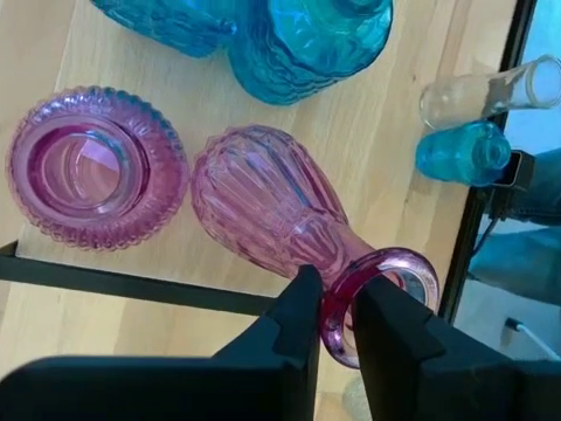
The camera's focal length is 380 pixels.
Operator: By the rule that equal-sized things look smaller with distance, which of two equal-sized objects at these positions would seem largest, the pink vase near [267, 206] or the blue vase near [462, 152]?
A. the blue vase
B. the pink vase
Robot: B
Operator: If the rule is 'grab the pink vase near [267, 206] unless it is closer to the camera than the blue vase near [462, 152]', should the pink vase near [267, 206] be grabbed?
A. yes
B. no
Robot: B
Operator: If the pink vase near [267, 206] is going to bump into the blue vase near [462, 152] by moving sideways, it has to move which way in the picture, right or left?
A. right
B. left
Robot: A
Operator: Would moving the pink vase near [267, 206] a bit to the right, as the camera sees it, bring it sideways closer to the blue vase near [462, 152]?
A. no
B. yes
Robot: B
